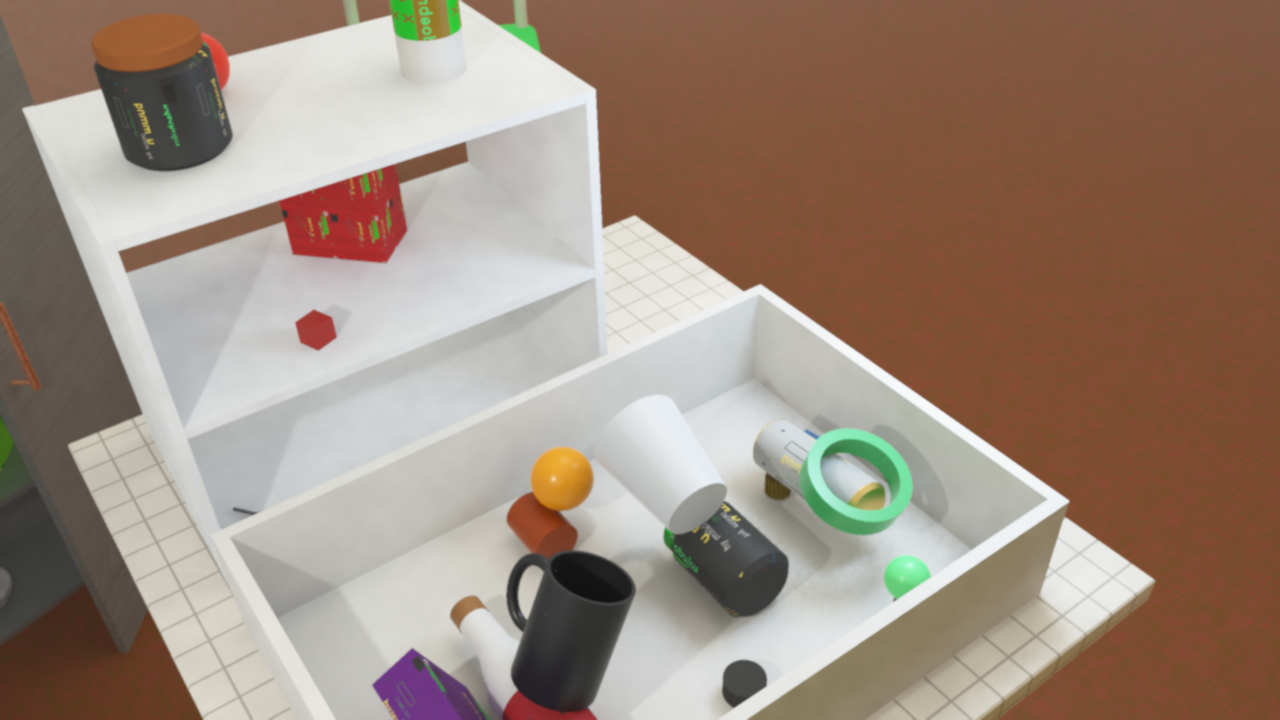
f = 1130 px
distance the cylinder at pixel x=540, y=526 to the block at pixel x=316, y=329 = 0.269 m
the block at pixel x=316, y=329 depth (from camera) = 0.996 m
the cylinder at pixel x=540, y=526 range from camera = 1.038 m
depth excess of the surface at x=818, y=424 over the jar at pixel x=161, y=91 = 0.351 m
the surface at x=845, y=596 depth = 1.022 m
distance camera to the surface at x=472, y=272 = 1.100 m
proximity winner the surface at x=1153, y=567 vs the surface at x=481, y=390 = the surface at x=481, y=390
